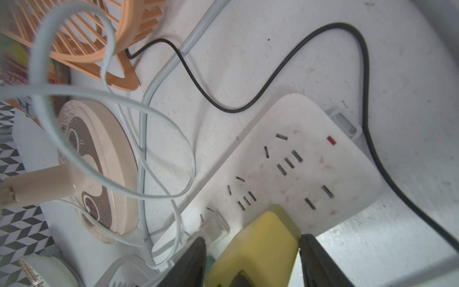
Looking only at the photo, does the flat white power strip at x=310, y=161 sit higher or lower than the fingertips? higher
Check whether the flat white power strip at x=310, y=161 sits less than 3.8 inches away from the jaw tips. yes
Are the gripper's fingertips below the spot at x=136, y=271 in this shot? no
